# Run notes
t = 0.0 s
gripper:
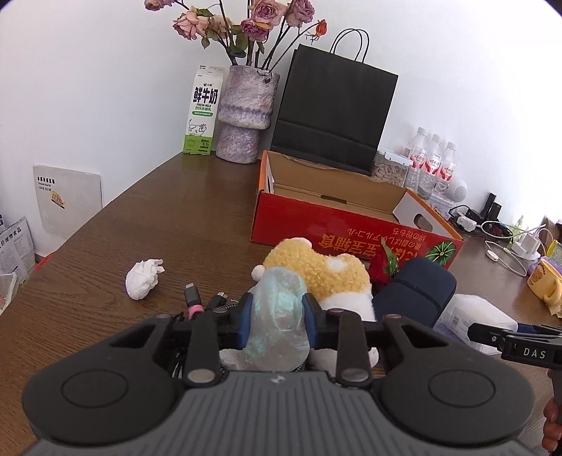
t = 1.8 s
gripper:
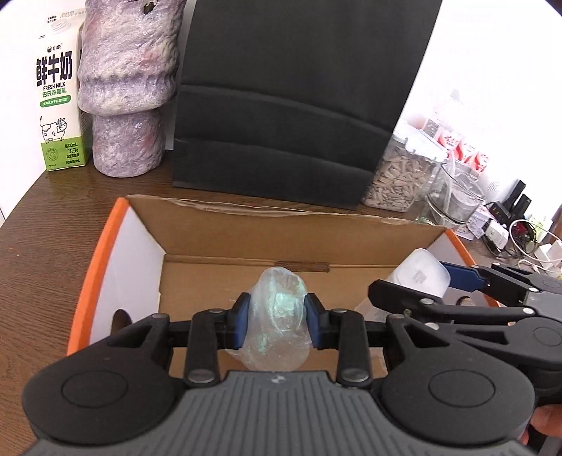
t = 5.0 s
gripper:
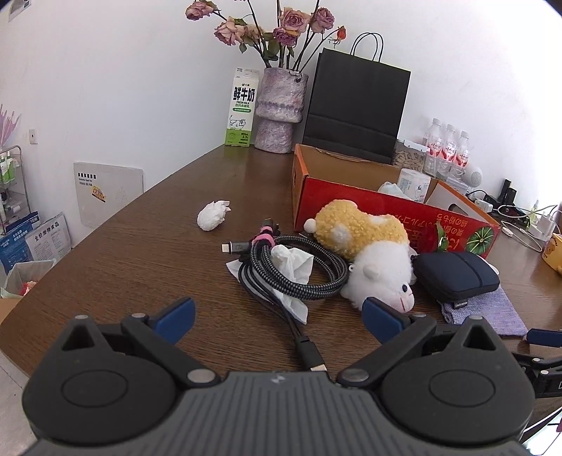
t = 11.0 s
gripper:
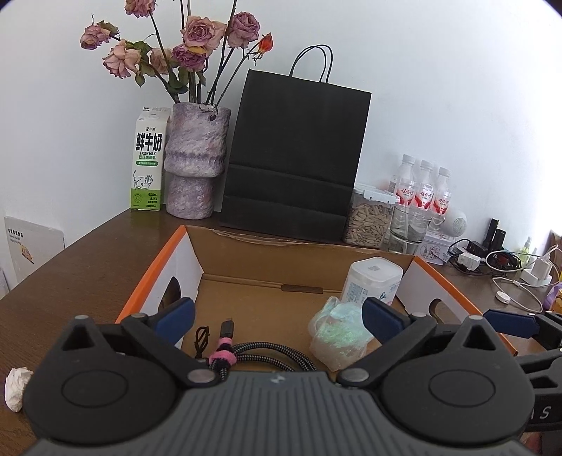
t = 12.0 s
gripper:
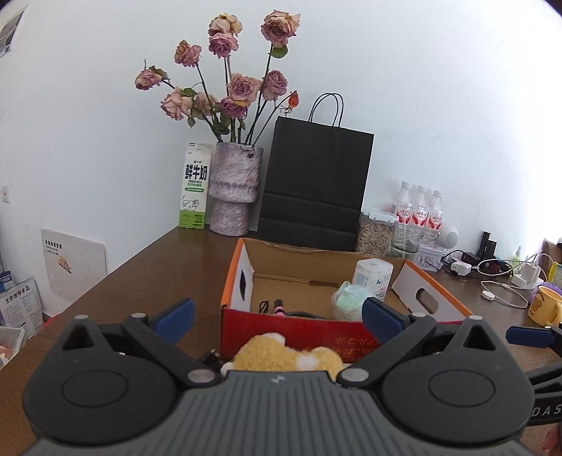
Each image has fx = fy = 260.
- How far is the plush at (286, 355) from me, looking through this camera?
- About 8.1 inches
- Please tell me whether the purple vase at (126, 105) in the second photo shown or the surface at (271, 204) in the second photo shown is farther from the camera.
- The surface at (271, 204) in the second photo shown
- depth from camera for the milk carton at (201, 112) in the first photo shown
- About 22.5 inches
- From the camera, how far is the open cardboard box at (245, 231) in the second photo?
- About 8.5 inches
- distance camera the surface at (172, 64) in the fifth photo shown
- About 25.7 inches
